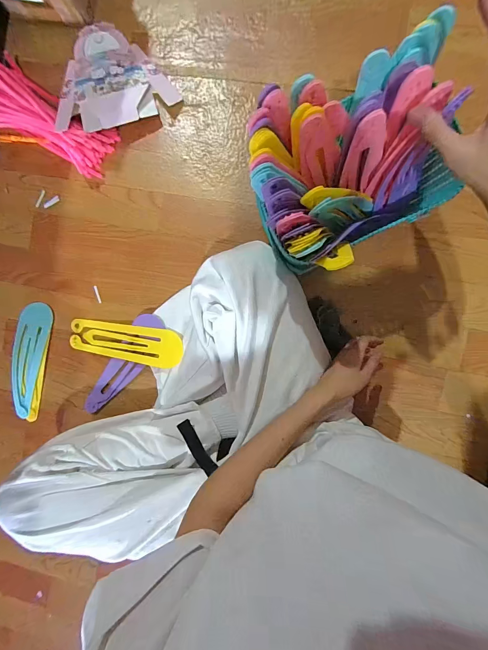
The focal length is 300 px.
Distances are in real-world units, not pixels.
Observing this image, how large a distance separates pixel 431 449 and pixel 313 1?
871 mm

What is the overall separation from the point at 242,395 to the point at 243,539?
0.255 metres

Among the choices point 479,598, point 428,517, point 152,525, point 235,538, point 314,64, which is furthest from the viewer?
point 314,64

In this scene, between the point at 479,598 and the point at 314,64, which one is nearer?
the point at 479,598

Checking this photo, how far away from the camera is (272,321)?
1.587ft

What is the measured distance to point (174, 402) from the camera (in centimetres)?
56.1

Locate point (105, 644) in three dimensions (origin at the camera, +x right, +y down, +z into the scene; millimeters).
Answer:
(-115, 264, 233)

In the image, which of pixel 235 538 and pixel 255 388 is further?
pixel 255 388

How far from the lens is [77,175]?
24.43 inches

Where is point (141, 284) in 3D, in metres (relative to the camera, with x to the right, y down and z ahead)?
(-0.219, -0.085, 0.621)

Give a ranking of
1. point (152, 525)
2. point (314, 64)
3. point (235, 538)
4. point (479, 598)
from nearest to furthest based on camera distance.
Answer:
point (479, 598)
point (235, 538)
point (152, 525)
point (314, 64)

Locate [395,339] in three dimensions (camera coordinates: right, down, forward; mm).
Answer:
(290, 29, 596)

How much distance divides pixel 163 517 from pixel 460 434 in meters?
0.559

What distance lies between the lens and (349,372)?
48.5cm

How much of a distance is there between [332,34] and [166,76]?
1.060ft

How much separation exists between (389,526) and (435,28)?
51.5 centimetres

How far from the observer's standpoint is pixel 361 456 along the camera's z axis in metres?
0.371

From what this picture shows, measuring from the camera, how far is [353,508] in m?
0.278

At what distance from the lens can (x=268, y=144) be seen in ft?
1.230

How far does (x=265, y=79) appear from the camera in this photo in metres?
0.594

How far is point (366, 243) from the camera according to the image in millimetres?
585

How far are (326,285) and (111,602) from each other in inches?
21.20
